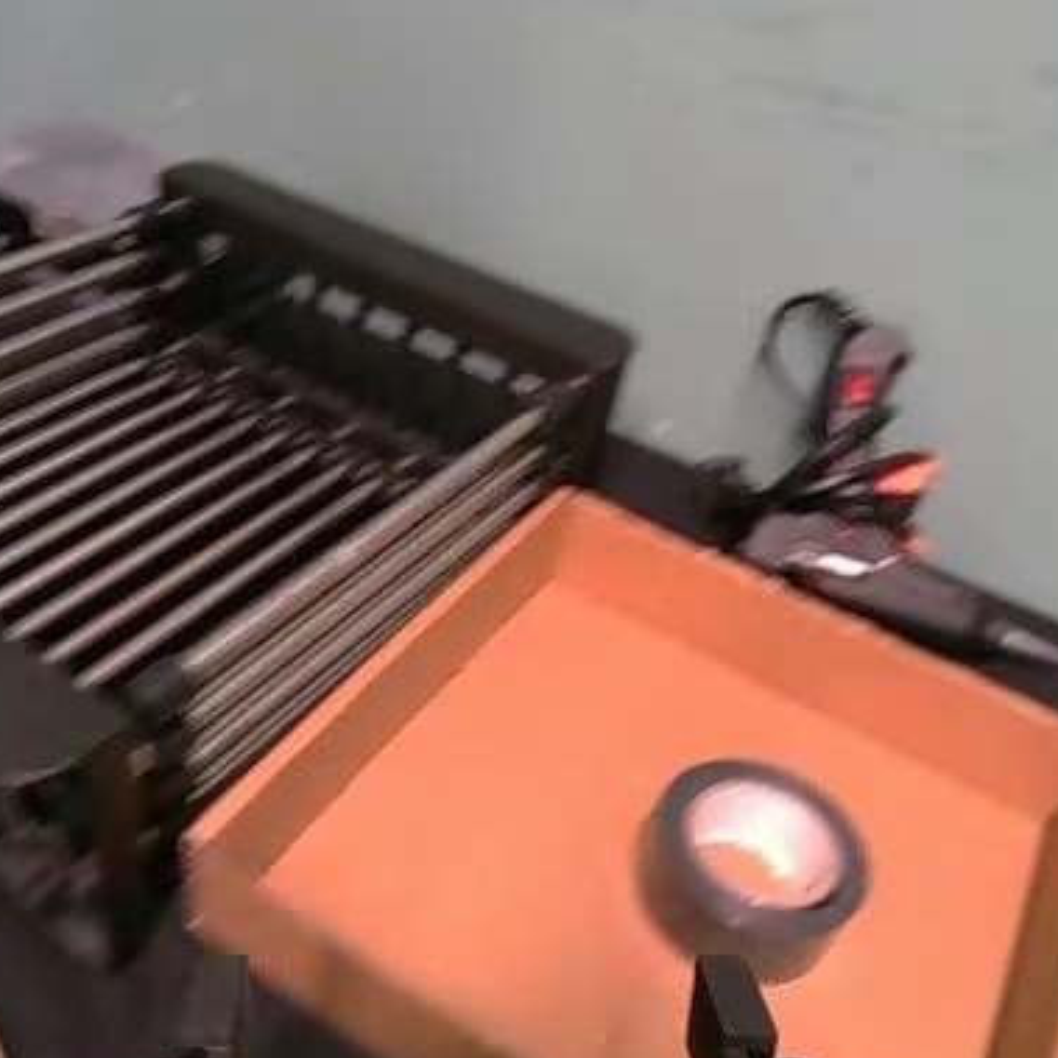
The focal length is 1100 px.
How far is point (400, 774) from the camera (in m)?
0.338
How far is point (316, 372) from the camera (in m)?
0.460
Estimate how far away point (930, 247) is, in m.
0.394
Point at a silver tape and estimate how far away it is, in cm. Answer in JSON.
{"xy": [755, 866], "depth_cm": 32.5}
